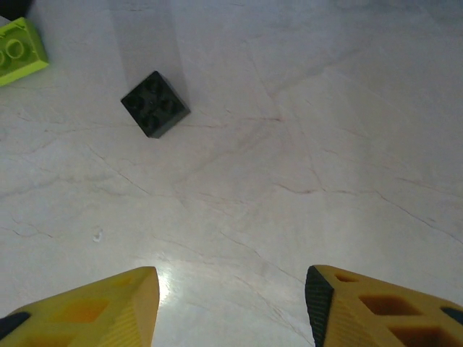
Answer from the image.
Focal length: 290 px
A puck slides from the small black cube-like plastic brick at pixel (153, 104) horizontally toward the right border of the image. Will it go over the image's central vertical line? Yes
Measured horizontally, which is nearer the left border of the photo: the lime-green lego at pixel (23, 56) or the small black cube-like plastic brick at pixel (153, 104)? The lime-green lego
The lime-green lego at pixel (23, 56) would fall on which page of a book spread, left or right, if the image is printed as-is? Left
